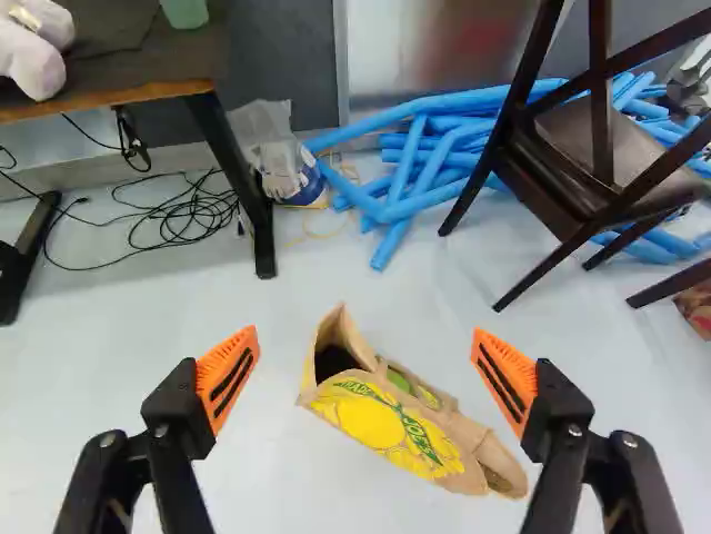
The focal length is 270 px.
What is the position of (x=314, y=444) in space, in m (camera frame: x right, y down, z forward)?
(-0.141, 0.457, 0.728)

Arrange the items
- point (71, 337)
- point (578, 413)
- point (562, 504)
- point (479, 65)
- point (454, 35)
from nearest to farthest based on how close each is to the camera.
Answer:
point (562, 504), point (578, 413), point (71, 337), point (454, 35), point (479, 65)

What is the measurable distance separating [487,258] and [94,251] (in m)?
1.500

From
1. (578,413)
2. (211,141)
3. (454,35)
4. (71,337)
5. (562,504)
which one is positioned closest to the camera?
(562,504)

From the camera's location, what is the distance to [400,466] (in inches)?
26.20

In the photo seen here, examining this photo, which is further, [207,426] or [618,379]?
[618,379]

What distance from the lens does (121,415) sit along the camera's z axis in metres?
0.739

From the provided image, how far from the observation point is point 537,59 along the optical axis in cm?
51.4

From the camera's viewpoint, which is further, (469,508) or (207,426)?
(469,508)

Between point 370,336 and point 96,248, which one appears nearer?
point 370,336

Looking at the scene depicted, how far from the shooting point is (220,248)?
1.008m

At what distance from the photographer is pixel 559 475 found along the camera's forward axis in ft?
0.290

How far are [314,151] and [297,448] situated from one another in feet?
3.576

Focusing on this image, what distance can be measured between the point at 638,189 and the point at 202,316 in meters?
1.149

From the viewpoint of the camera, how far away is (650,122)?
103.8cm

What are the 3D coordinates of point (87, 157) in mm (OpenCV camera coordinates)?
(-1122, -486, 1028)

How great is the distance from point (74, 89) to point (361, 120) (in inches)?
38.97

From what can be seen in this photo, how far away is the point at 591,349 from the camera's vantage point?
2.893 ft

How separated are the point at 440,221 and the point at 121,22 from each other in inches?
40.77

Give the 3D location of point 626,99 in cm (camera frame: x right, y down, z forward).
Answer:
(110.6, -76.1, 108.4)

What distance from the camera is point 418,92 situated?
1.115 meters

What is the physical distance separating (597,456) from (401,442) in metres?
0.619

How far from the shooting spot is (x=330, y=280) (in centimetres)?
96.4
